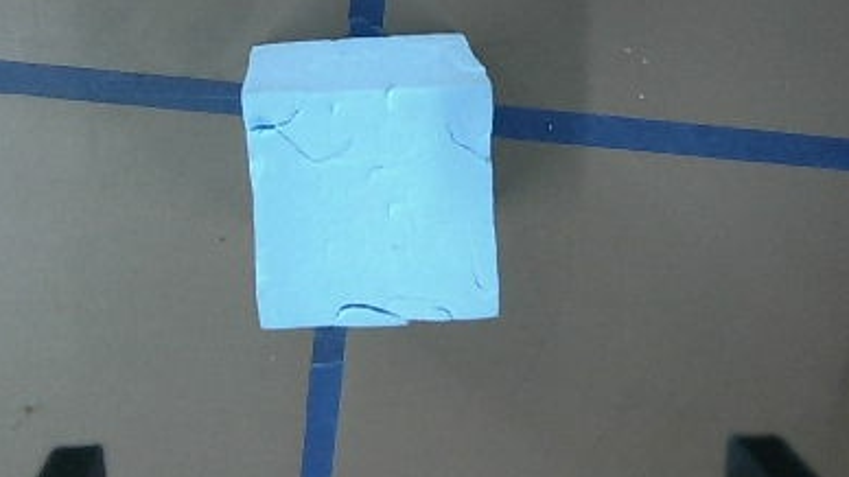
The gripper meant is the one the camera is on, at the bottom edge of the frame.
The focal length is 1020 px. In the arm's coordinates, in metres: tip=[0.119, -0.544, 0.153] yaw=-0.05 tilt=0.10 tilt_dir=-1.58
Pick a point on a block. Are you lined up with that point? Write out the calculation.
Block: at (366, 130)
Going straight down, the gripper lands at: (382, 263)
Offset right in the image: about -0.003 m
Offset up in the image: about 0.034 m
Image right, in the arm's axes = (cos(yaw), sin(yaw)) = (cos(-0.05), sin(-0.05)) = (0.999, -0.050)
Image up, in the arm's axes = (-sin(yaw), cos(yaw)) = (0.050, 0.999)
Move = offset right * image right + offset up * image up = -0.003 * (0.999, -0.050) + 0.034 * (0.050, 0.999) = (-0.001, 0.034) m
Target = tip + move = (0.119, -0.544) + (-0.001, 0.034) = (0.118, -0.510) m
Distance to move = sqrt((-0.001)^2 + 0.034^2) = 0.034 m
Lined up (within 0.02 m)? 0.034 >= 0.02, so no
